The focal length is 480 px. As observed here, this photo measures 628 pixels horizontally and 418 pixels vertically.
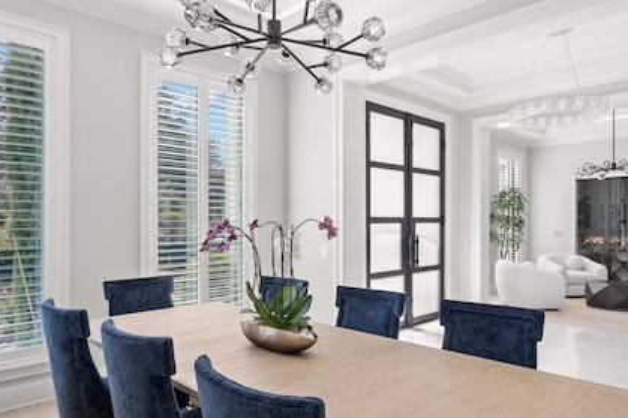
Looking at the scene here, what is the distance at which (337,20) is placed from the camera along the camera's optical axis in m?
2.02

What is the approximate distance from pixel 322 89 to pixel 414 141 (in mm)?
3510

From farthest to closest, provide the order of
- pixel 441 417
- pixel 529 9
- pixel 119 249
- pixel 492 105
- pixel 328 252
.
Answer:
pixel 492 105
pixel 328 252
pixel 119 249
pixel 529 9
pixel 441 417

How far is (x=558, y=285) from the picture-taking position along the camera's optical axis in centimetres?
672

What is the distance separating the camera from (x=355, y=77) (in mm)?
4482

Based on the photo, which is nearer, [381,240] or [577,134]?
[381,240]

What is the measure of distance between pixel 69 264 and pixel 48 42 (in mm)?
1613

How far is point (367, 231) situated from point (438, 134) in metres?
1.99

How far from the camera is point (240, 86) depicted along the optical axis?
2.52m

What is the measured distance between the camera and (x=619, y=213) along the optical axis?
907 centimetres

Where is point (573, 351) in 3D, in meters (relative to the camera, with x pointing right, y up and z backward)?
(2.58, -1.42, -4.67)

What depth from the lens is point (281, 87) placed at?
5.04 meters

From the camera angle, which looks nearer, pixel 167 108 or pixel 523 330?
pixel 523 330

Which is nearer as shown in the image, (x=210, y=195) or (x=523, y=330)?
(x=523, y=330)

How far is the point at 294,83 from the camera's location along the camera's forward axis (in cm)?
498

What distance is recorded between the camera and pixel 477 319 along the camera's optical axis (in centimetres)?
223

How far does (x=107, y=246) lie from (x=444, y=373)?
294 centimetres

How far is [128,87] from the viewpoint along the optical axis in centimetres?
396

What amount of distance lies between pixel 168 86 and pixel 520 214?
7.05 meters

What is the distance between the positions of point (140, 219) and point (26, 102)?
1.14 metres

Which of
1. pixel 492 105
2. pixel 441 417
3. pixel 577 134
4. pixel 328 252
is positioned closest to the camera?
pixel 441 417

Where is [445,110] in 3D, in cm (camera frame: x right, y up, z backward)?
(175, 130, -636)

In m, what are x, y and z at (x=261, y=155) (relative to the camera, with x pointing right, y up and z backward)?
(-0.52, 0.53, -4.84)
